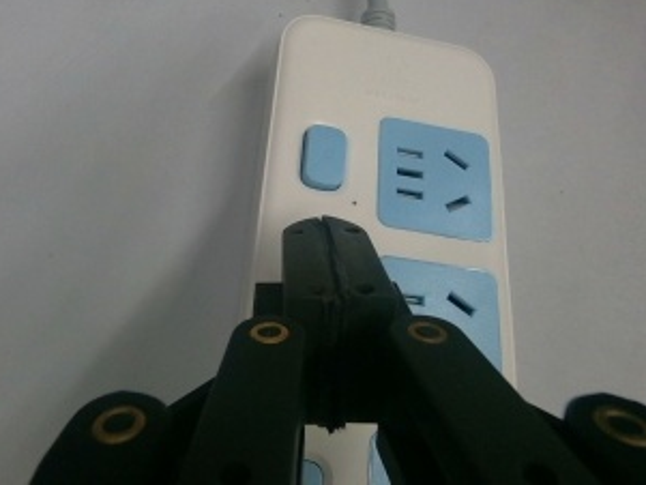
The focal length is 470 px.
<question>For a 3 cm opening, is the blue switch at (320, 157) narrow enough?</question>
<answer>Yes.</answer>
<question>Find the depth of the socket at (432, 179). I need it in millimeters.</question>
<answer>Looks like 130 mm.</answer>
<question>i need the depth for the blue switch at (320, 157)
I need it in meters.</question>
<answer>It's roughly 0.125 m from the lens.</answer>
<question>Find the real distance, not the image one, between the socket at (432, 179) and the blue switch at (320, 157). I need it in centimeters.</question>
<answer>Approximately 3.2 cm.</answer>
